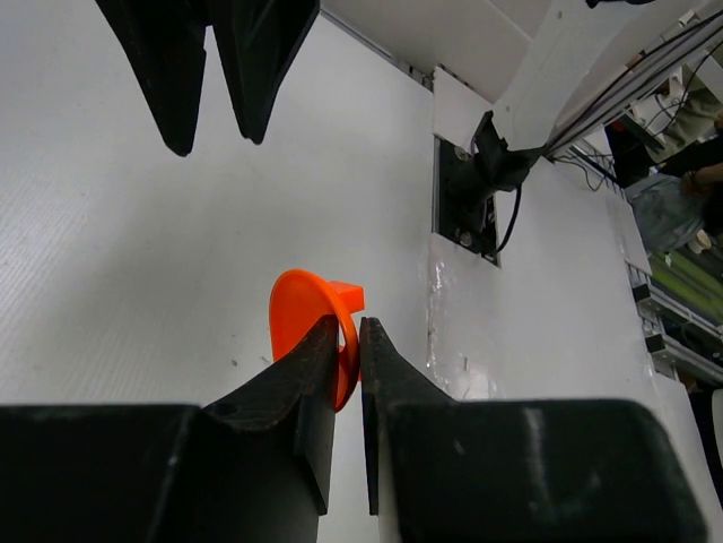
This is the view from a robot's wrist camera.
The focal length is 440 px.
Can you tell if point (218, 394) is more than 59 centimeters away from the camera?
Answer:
Nope.
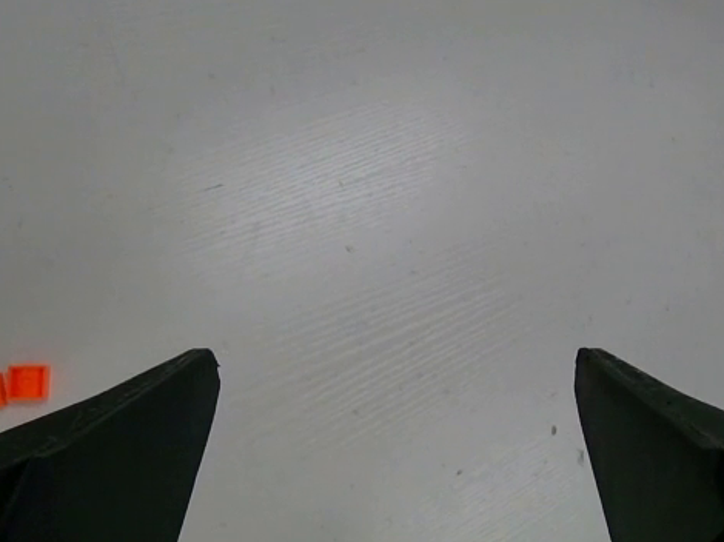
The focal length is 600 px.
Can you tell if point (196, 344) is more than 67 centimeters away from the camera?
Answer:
Nope.
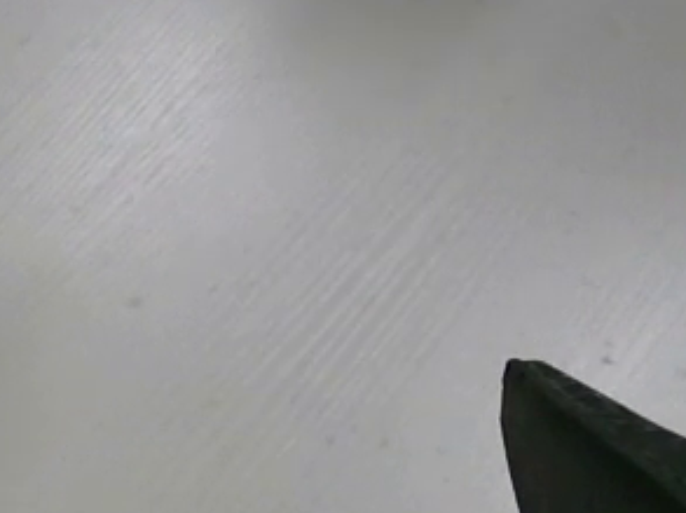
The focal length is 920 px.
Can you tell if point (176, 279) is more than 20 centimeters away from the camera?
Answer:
Yep.
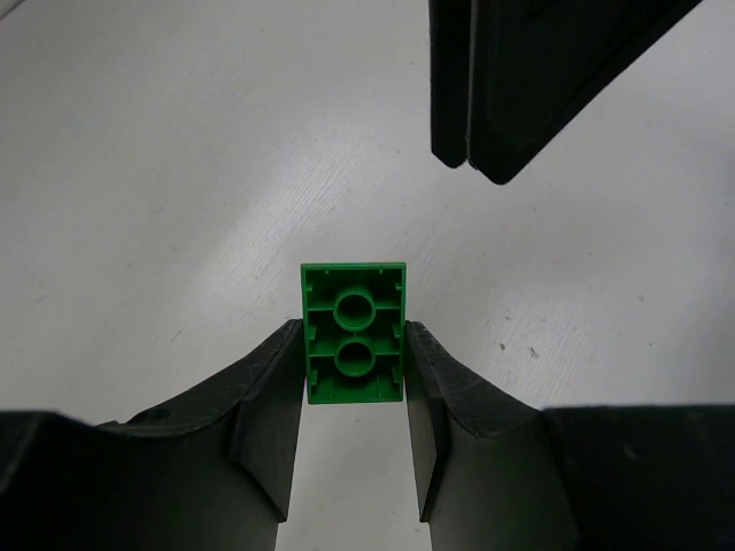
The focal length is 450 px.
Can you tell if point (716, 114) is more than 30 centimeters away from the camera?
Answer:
Yep.
